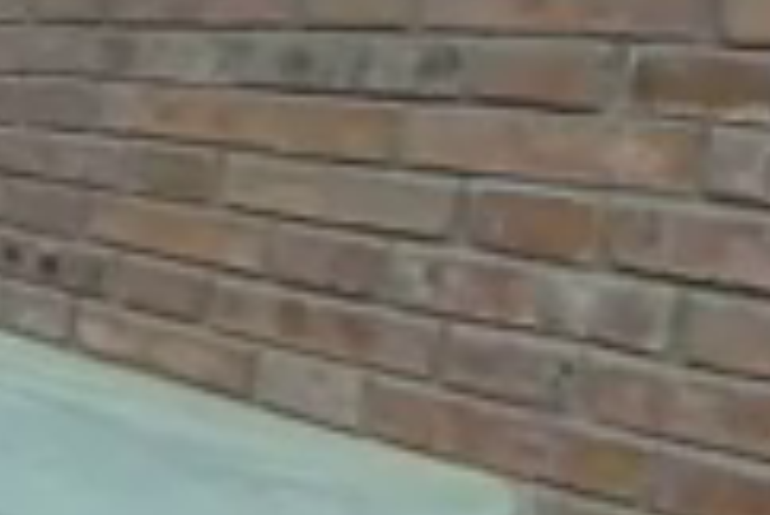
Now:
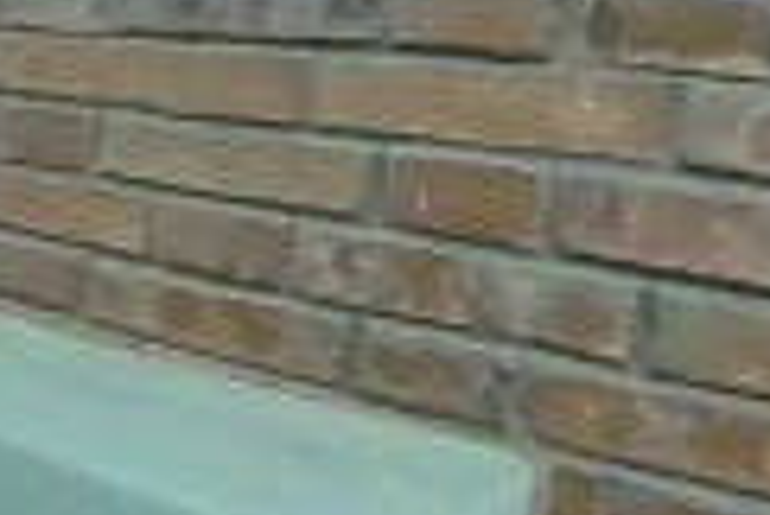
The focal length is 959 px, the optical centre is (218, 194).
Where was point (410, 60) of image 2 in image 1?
[486, 110]
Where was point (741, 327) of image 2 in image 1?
[757, 324]
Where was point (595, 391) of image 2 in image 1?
[640, 378]
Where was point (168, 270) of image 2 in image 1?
[282, 285]
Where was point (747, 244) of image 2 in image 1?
[760, 258]
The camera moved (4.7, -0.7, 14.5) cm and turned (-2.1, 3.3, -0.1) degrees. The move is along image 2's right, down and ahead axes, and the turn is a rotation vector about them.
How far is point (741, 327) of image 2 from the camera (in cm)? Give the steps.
Match in image 1: (757, 324)
Lens distortion: too large to triangulate
Depth ≈ 50.7 cm
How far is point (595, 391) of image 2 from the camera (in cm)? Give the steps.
Match in image 1: (640, 378)
Lens distortion: too large to triangulate
Depth ≈ 55.4 cm
